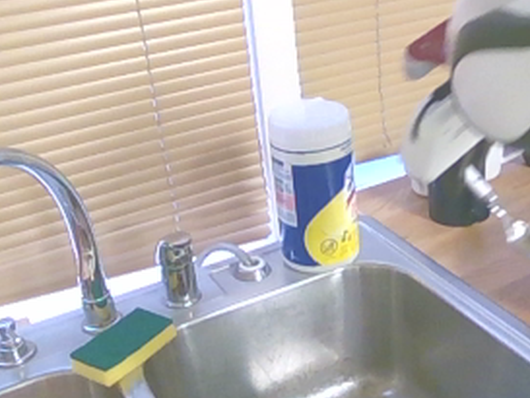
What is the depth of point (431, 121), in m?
0.634
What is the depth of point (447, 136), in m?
0.643
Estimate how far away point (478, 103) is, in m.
0.519
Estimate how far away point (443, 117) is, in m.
0.635
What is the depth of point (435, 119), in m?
0.634
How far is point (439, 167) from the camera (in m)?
0.670
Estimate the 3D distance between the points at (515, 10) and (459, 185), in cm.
24.9
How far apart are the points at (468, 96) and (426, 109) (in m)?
0.052
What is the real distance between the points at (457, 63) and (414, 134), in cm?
7.0
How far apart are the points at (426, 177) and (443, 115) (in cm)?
5.9
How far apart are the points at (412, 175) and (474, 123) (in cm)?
7.3
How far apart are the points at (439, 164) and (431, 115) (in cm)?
5.4
